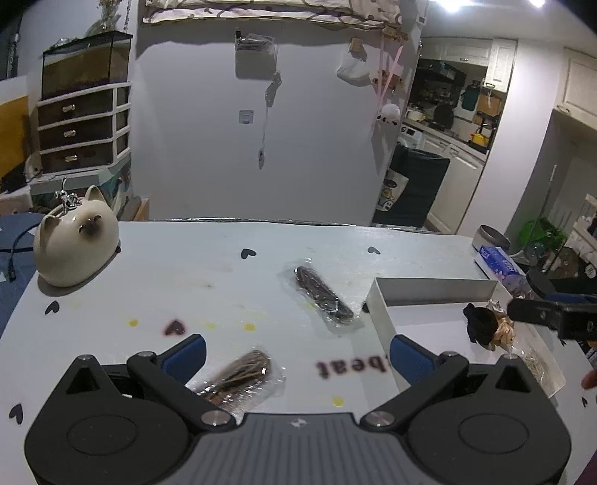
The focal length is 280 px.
**Question:** The point at (468, 217) or the point at (311, 123): which one is nearer the camera? Use a full sentence.
**Answer:** From the camera's viewpoint, the closer of the point at (468, 217) and the point at (311, 123) is the point at (311, 123).

**Question:** depth from camera for the point at (93, 170)
Use a full sentence.
**Answer:** The camera sees the point at (93, 170) at a depth of 693 mm.

**Question:** For the log: distance between the point at (468, 217) and the point at (281, 184)? Use a full sentence.
**Answer:** A straight line from the point at (468, 217) to the point at (281, 184) would be 1607 mm long.

**Question:** Distance of the point at (302, 108) from the lens? Use a full sentence.
**Answer:** From where the picture was taken, the point at (302, 108) is about 964 mm away.

